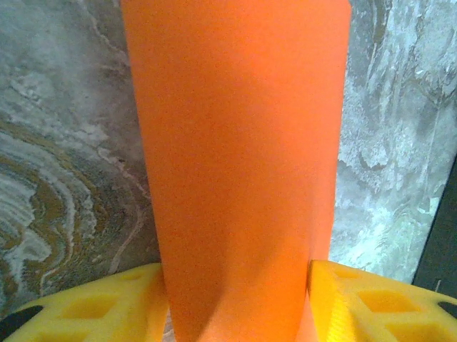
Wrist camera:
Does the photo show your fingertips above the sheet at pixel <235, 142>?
no
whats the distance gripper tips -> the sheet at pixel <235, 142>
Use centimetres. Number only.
4.6
